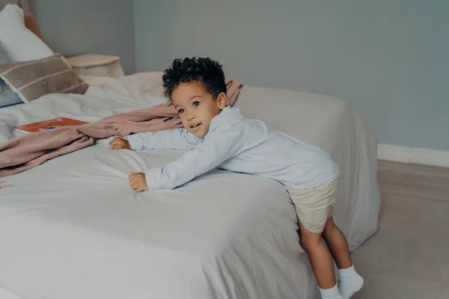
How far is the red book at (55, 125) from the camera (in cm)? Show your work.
Endpoints: (16, 129), (79, 120)
Physical size ~ 24.7 cm
Apparent size = sqrt((79 - 16)**2 + (129 - 120)**2) = 64 px
Focal length ~ 450 px
Distance = focal length * physical size / apparent size = 450 * 24.7 / 64 = 173.7 cm
